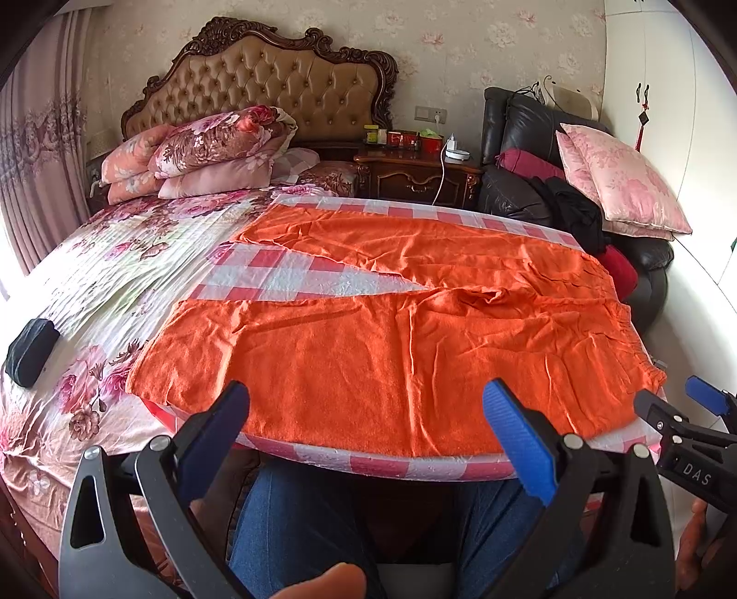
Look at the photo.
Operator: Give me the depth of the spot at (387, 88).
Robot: Approx. 120 cm
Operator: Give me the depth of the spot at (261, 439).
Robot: Approx. 26 cm
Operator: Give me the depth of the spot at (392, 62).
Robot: Approx. 110 cm
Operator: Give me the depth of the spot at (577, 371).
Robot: Approx. 31 cm
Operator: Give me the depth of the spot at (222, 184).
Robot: Approx. 108 cm
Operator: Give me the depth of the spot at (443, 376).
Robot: Approx. 32 cm
